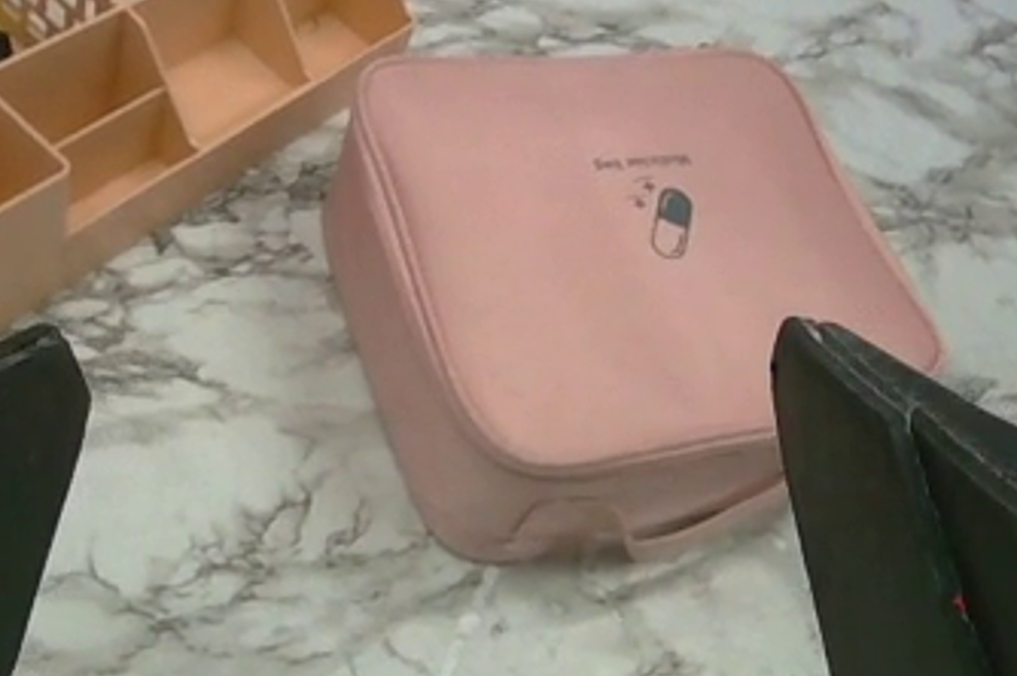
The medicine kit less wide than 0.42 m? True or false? true
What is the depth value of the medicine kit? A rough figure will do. 0.52 m
